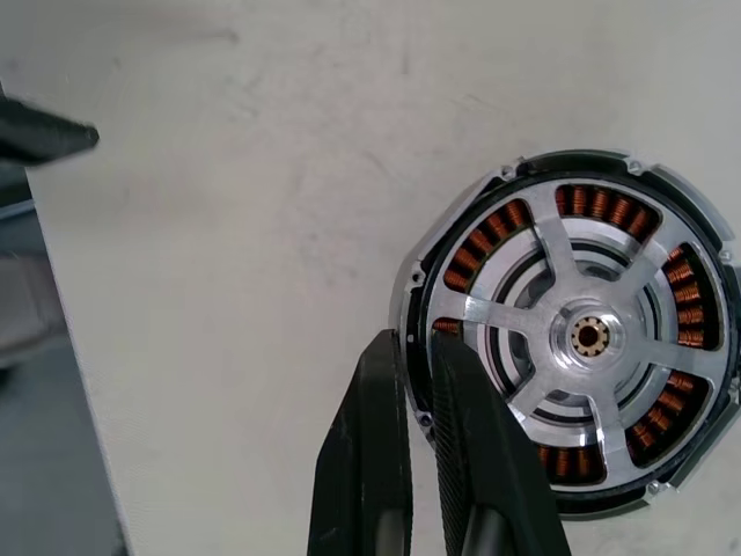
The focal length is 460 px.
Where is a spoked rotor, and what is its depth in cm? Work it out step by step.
Pixel: (592, 338)
Endpoints: (565, 152), (565, 512)
Size in the image = 512 − 152 = 360 px
Real size ≈ 7.7 cm
Distance from the camera = focal length × real size / size in the image = 460 × 7.7 / 360 = 9.8 cm
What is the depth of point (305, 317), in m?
0.174
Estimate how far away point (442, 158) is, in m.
0.197
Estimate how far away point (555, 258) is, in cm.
9.6
